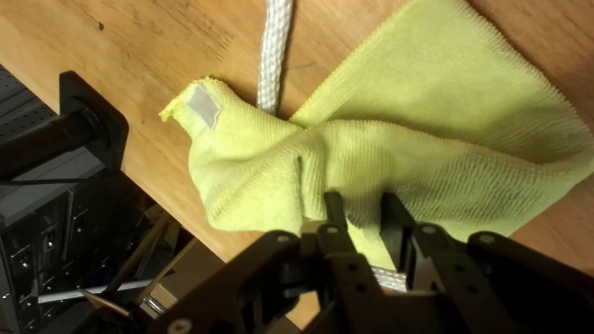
Input: Depth to the spot at pixel (24, 170), please. (Unit: inches) Number only.
Output: 11.3
Input: How far into the scene is the yellow-green cloth at pixel (441, 78), counting from the camera? (Unit: inches) Number only.
Output: 6.3
Input: Please tell me the depth of the spot at pixel (146, 204) as seen from the camera. (Unit: inches) Number only.
Output: 76.3
